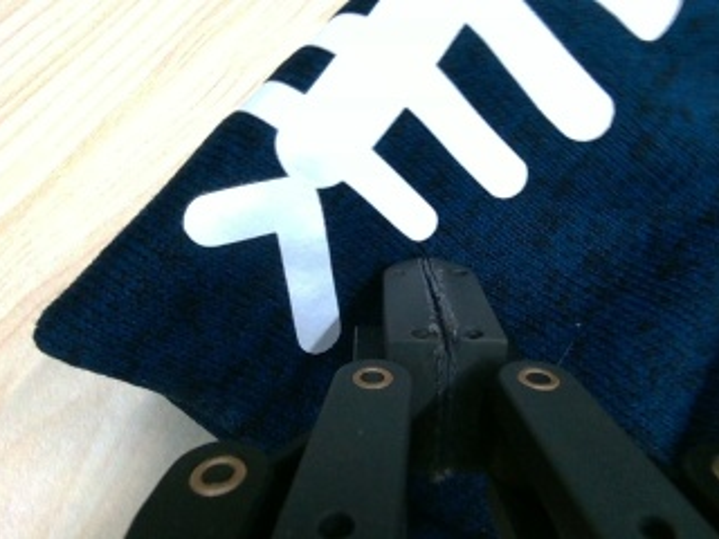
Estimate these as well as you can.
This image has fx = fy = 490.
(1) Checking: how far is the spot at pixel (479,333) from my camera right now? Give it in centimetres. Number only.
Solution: 8.1
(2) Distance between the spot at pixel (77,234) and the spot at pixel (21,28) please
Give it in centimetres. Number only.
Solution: 7.8
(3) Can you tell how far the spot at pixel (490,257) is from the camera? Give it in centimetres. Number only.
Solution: 11.9
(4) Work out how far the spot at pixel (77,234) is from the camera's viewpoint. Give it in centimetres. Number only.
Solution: 14.0
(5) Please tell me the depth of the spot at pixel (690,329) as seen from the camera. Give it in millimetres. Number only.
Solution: 115
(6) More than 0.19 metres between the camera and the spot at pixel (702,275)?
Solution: No
